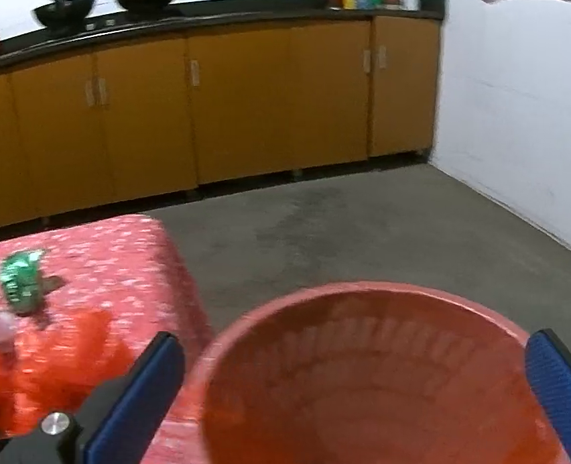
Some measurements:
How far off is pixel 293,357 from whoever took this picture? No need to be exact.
38 centimeters
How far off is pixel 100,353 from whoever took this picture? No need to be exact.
25 centimeters
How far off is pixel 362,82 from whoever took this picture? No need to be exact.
171 centimeters
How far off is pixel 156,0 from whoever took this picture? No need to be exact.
152 centimeters
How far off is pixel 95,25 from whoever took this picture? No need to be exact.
147 centimeters
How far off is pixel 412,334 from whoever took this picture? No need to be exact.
36 centimeters
